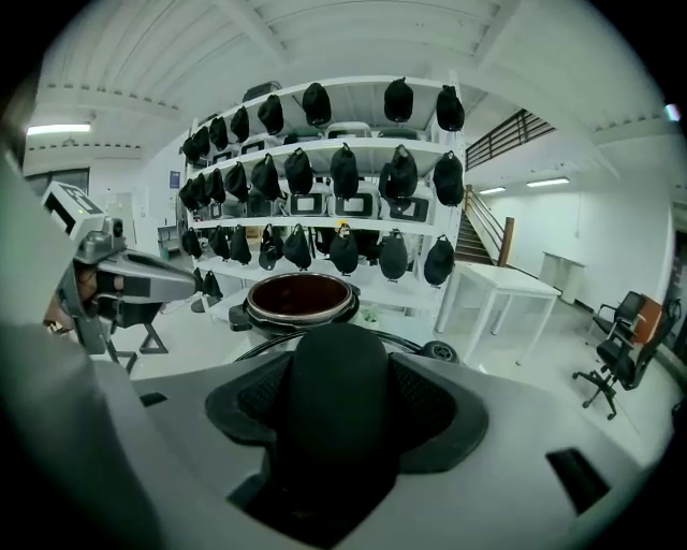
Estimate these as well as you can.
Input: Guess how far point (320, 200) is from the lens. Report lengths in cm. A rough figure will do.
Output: It's 100cm away.
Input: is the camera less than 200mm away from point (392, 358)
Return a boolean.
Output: True
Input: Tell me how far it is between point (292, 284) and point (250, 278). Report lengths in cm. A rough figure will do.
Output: It comes to 83cm.
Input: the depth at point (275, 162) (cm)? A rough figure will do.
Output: 90cm.
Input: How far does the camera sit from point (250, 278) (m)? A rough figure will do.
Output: Roughly 1.08m from the viewpoint.
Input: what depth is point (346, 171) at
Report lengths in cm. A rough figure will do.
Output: It's roughly 65cm from the lens.
